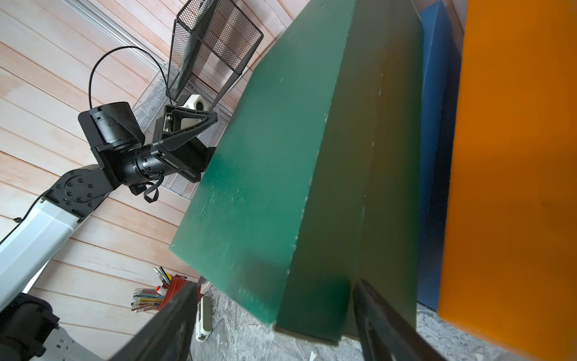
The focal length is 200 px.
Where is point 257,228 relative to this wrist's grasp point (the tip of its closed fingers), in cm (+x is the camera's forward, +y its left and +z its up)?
(2.3, 1.2, 2.3)

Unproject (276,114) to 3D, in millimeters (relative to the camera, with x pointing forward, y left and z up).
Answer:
(176, 1, 52)

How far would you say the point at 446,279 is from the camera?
5.36 inches

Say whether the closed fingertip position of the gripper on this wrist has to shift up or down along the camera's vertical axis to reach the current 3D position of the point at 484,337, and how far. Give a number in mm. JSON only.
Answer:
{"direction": "down", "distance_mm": 35}

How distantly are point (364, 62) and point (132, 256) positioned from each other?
0.840m

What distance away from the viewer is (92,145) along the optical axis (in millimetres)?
304

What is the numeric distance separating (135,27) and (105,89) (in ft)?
0.676

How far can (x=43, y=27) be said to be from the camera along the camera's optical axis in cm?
57.9

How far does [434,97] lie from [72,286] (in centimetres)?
95.9

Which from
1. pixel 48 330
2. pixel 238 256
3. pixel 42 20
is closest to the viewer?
pixel 238 256

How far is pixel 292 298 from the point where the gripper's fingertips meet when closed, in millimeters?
16

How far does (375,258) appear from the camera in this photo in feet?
0.369

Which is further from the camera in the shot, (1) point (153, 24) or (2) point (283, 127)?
(1) point (153, 24)

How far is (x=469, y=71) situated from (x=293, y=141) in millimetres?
191

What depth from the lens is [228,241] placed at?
0.458ft

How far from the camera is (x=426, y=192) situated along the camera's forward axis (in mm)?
194

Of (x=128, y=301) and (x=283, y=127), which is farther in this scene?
(x=128, y=301)

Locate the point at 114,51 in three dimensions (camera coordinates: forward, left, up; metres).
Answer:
(0.660, 0.533, 0.387)

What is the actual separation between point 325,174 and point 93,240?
82.2 centimetres

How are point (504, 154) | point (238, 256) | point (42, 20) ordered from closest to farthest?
point (238, 256) < point (504, 154) < point (42, 20)

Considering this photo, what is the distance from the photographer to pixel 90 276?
627 millimetres

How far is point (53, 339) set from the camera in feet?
1.057

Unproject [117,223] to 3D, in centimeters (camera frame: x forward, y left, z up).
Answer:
(66.4, 52.8, -14.1)

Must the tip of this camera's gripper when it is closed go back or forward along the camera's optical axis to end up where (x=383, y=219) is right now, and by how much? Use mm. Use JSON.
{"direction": "forward", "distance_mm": 29}

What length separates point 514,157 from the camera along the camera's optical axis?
137 mm

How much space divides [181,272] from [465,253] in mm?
850

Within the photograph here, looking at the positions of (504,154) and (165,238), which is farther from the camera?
(165,238)
